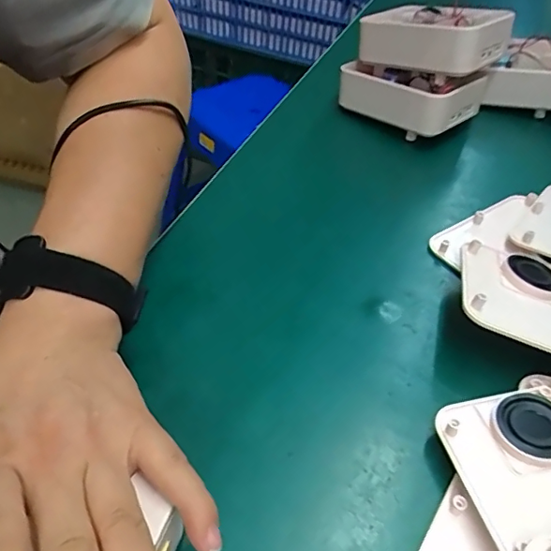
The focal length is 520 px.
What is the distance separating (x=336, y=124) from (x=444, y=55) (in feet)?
0.424

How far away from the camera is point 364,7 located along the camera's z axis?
121.3cm

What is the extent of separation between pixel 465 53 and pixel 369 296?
26.2 cm

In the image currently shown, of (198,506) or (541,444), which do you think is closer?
(198,506)

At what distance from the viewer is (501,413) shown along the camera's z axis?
29.3 cm

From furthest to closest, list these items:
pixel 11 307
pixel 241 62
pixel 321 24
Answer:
pixel 241 62 → pixel 321 24 → pixel 11 307

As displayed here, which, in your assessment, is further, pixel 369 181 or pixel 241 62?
pixel 241 62

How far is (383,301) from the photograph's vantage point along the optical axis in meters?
0.374

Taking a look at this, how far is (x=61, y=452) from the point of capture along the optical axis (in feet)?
0.695

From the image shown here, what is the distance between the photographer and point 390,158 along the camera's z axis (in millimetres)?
541

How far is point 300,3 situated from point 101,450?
130.5 centimetres

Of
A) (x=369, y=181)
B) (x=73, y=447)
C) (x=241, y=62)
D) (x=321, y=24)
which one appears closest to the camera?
(x=73, y=447)

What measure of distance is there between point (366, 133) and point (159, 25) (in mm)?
286

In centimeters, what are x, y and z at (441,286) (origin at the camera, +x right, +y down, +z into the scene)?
(12.7, 0.8, 40.0)

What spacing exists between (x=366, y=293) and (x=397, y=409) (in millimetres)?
103

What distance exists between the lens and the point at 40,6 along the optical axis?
0.899 ft

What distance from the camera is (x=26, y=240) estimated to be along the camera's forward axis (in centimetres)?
27.3

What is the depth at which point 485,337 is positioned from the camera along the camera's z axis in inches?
14.27

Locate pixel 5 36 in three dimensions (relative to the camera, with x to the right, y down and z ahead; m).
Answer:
(-0.147, -0.130, 0.281)

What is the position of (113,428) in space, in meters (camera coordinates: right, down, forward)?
(-0.072, 0.069, 0.229)

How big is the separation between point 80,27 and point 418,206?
326mm

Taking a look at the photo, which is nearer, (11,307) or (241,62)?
(11,307)

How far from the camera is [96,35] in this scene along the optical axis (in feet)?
0.993
